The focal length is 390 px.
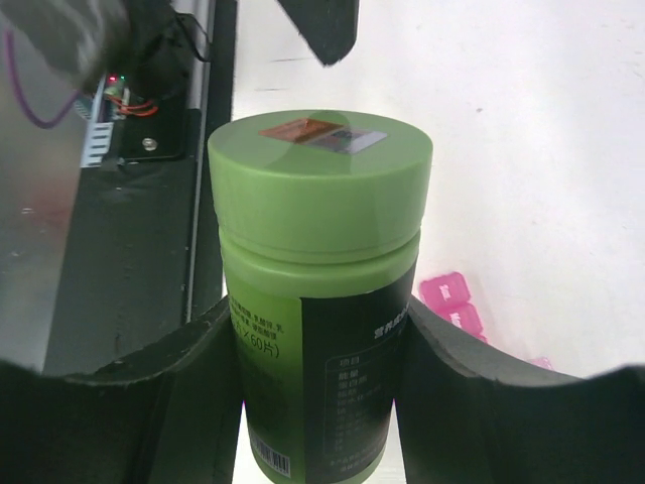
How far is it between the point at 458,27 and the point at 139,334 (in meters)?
0.482

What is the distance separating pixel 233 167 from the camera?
0.075 m

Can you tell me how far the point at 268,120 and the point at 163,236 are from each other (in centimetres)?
33.2

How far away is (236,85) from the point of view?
1.483 ft

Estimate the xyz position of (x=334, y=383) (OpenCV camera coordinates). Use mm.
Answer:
(3, 34, 97)

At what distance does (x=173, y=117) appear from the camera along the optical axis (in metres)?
0.433

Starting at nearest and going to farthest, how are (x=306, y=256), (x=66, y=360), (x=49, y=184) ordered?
(x=306, y=256), (x=66, y=360), (x=49, y=184)

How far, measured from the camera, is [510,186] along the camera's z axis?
392 mm

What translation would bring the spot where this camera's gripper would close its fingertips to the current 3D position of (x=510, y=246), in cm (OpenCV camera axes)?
(18.0, -1.8, 22.4)

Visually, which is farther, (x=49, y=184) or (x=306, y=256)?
(x=49, y=184)

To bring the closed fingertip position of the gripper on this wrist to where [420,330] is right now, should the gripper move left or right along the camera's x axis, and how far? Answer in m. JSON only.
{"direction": "right", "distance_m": 0.026}

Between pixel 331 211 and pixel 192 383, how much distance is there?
0.045 metres

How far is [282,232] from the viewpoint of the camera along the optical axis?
77 mm

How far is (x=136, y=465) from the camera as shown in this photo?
6.2 centimetres

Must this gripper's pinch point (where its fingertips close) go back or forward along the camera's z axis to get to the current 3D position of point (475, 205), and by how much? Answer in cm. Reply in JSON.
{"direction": "forward", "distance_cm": 23.9}

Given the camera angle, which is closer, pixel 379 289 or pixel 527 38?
pixel 379 289

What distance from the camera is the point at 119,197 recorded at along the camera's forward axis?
412mm

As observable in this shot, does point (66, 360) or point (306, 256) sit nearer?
point (306, 256)

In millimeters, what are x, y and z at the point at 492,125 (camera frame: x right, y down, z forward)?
(179, -129, 414)

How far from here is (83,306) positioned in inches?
14.90

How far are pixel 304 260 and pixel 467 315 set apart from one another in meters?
0.290

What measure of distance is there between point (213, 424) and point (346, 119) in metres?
0.082

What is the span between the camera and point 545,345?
34.5 centimetres

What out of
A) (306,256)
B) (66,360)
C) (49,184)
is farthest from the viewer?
(49,184)

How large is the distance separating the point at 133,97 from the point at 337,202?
459mm

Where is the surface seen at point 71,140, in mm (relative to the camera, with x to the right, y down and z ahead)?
(-286, -121, 441)

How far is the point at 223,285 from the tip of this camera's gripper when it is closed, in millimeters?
252
